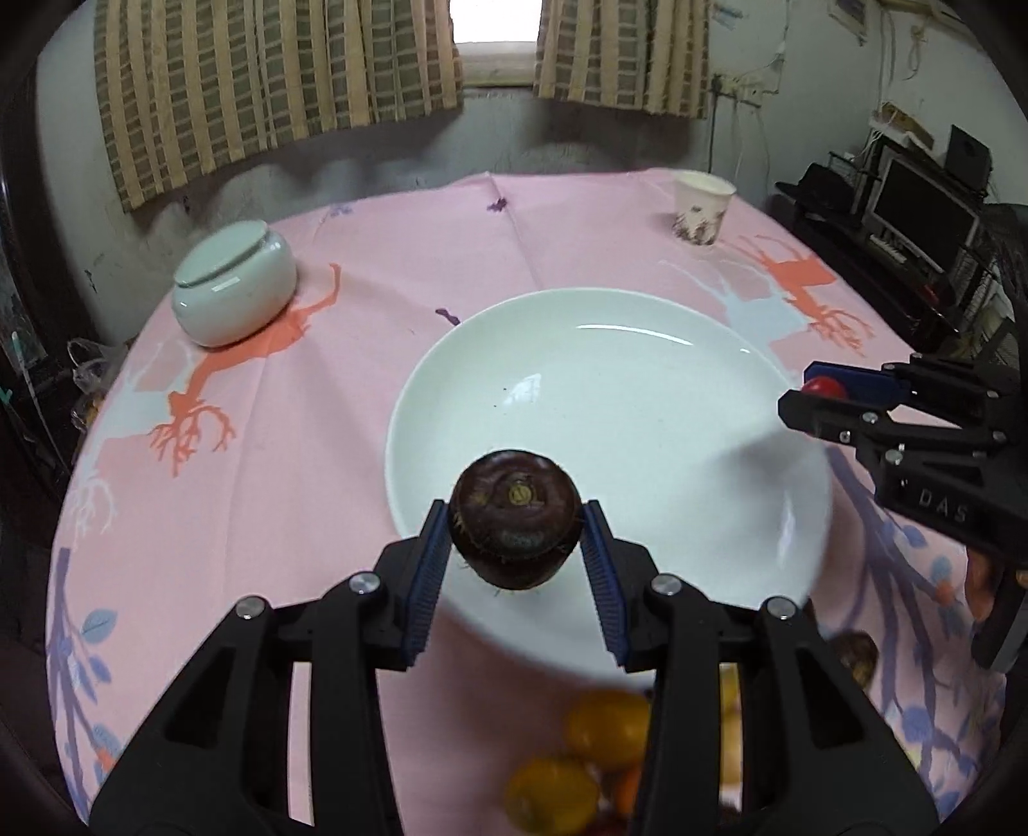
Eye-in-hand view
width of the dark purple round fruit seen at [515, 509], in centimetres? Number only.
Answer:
4
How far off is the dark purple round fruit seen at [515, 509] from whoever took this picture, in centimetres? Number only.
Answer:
11
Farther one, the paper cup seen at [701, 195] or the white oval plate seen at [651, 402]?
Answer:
paper cup
